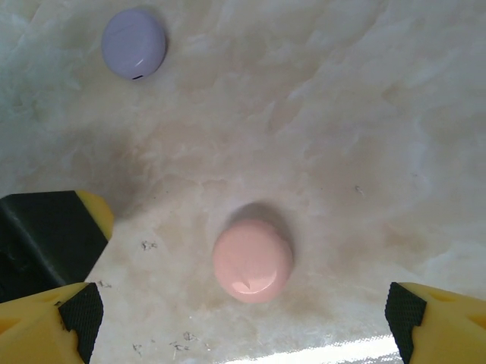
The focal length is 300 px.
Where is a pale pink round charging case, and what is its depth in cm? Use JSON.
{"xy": [252, 258], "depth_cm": 17.5}
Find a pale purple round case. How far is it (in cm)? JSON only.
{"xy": [134, 36], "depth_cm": 20.4}
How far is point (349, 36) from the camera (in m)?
0.18
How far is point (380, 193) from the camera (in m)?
0.17
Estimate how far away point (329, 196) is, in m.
0.18
